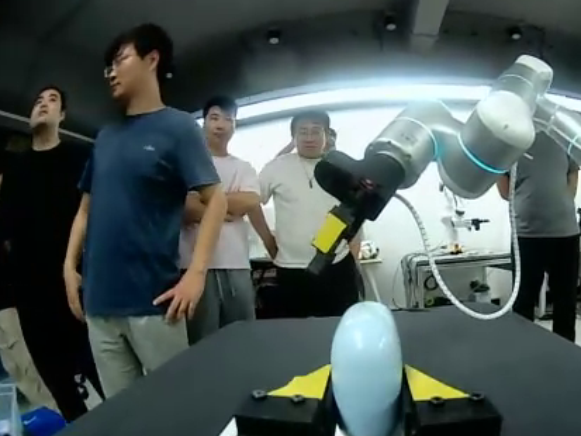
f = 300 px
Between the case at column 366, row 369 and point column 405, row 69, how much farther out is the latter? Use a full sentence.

Taking the case at column 366, row 369 as the reference, point column 405, row 69 is farther away by 285.0 cm.

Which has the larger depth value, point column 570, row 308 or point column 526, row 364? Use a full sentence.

When point column 570, row 308 and point column 526, row 364 are compared by camera distance, the farther is point column 570, row 308.

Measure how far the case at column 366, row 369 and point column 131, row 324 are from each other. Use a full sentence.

Going straight from the case at column 366, row 369 to point column 131, row 324 covers 84.5 cm.

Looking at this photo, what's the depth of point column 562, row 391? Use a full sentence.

From where the picture was taken, point column 562, row 391 is about 17.3 cm away.

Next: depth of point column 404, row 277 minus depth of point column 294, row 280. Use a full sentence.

Along the depth axis, point column 404, row 277 lies beyond point column 294, row 280 by 104.8 cm.

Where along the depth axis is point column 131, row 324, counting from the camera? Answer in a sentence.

The distance from the camera to point column 131, row 324 comes out to 72.5 cm.

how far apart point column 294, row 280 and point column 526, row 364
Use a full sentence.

The Euclidean distance from point column 294, row 280 to point column 526, row 364 measures 128.7 cm.

